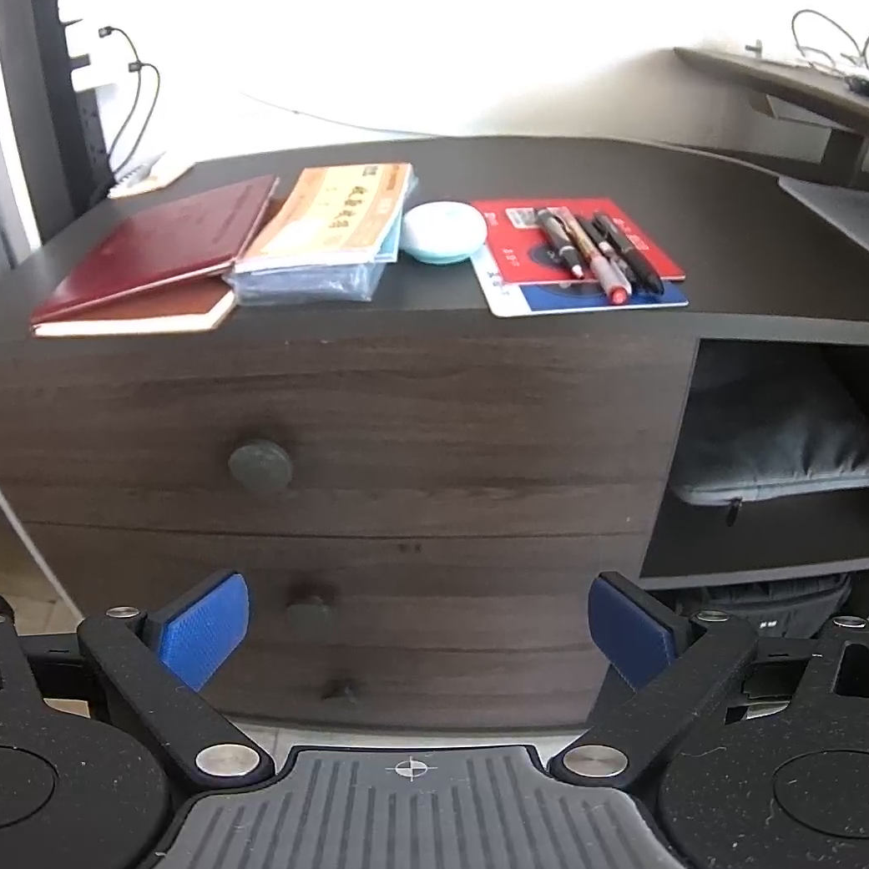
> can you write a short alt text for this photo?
an open robot gripper in front of a dark dresser topped with books, pens and a round white container.
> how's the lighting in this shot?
bright at the top with a washed-out wall, dimmer lower down
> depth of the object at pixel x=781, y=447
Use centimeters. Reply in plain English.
About 52.7cm from the camera.
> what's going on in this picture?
a gripper with blue pads is facing a dark wooden cabinet with drawers, with books, a round white container and some pens laid out on top.
